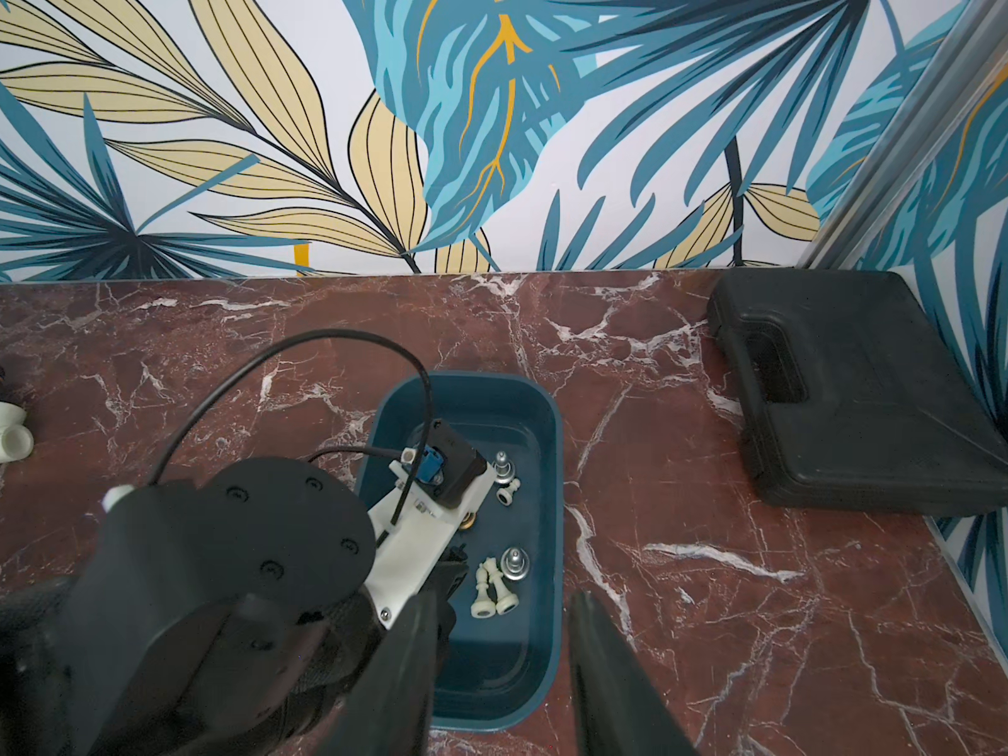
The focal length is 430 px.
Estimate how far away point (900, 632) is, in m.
0.34
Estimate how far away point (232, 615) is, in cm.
11.4
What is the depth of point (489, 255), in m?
0.57
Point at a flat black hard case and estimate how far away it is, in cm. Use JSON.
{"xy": [852, 406], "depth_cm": 36.8}
